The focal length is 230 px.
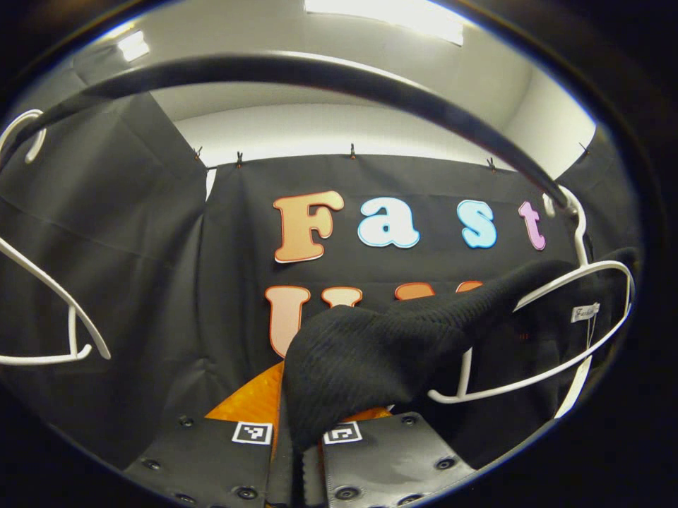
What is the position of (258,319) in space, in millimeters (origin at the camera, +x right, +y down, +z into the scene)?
(-287, 278, 756)

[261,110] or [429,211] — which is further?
[261,110]

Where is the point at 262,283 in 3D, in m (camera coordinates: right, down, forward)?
(-0.287, 0.127, 0.808)

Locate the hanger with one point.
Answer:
[554, 331]

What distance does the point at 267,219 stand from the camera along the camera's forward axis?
89.0 centimetres

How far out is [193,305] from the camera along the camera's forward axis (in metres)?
0.678

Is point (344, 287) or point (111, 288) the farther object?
point (344, 287)

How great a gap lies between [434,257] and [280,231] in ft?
2.052

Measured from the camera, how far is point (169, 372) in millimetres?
483

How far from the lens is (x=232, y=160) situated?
102.4 cm

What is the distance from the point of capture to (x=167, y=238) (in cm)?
61.6

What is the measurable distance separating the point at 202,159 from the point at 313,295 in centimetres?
104.2

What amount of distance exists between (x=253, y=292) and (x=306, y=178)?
0.616 metres

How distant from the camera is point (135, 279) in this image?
1.481ft

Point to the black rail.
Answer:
(342, 74)

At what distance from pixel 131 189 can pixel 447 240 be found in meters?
1.163

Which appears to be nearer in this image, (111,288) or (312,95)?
(111,288)

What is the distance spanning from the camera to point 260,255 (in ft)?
2.769

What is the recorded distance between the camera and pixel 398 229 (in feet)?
2.922
